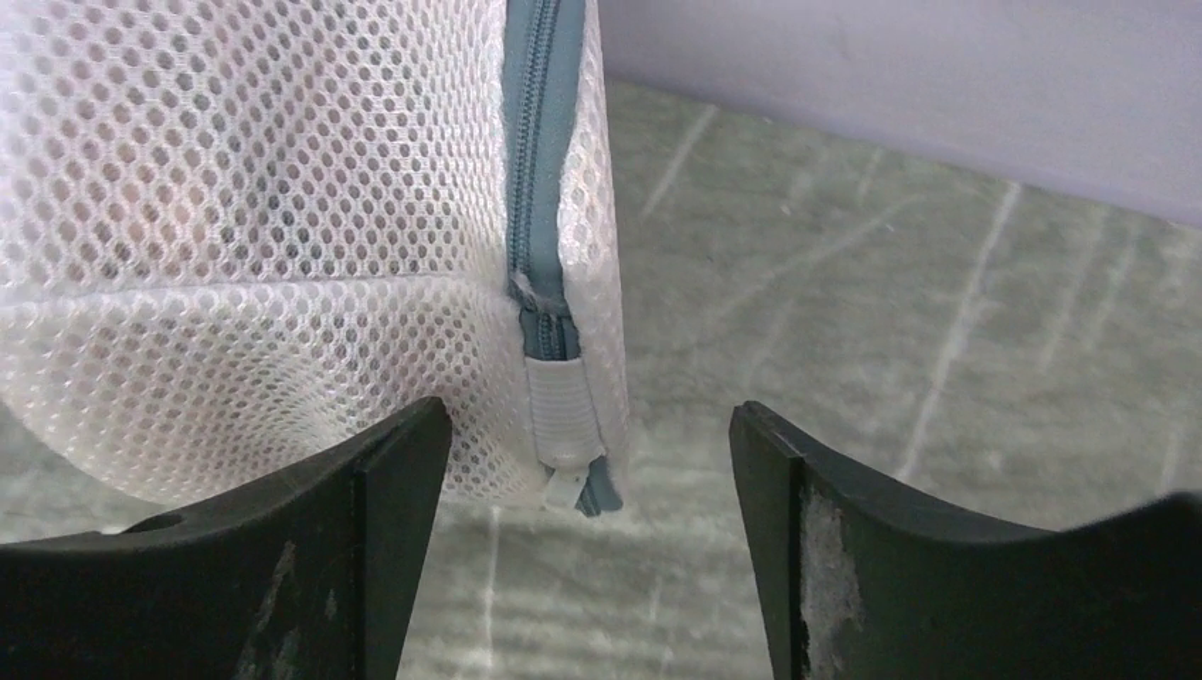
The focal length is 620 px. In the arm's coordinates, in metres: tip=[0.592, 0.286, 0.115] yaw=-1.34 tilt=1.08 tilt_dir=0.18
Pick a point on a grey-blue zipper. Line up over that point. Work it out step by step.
Grey-blue zipper: pixel (536, 142)
Where the gripper would land: (588, 414)
Offset right in the picture ≈ -0.011 m
Offset up in the picture ≈ 0.044 m
Picture right, in the arm's axes = (cos(yaw), sin(yaw)) = (cos(-1.34), sin(-1.34)) = (0.229, -0.973)
Picture up, in the arm's axes = (-sin(yaw), cos(yaw)) = (0.973, 0.229)
Move = offset right * picture right + offset up * picture up = -0.011 * (0.229, -0.973) + 0.044 * (0.973, 0.229) = (0.040, 0.021) m
Goal = tip + move = (0.592, 0.286) + (0.040, 0.021) = (0.632, 0.307) m
Distance to move = sqrt(0.040^2 + 0.021^2) = 0.045 m
Lined up before moving (within 0.02 m)? 0.045 >= 0.02, so no
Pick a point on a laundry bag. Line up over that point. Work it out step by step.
Laundry bag: pixel (311, 240)
Where the gripper would land: (588, 414)
Offset right in the picture ≈ -0.055 m
Offset up in the picture ≈ 0.030 m
Picture right, in the arm's axes = (cos(yaw), sin(yaw)) = (cos(-1.34), sin(-1.34)) = (0.229, -0.973)
Picture up, in the arm's axes = (-sin(yaw), cos(yaw)) = (0.973, 0.229)
Move = offset right * picture right + offset up * picture up = -0.055 * (0.229, -0.973) + 0.030 * (0.973, 0.229) = (0.017, 0.060) m
Goal = tip + move = (0.592, 0.286) + (0.017, 0.060) = (0.609, 0.346) m
Distance to move = sqrt(0.017^2 + 0.060^2) = 0.062 m
Lined up before moving (within 0.02 m)? 0.062 >= 0.02, so no
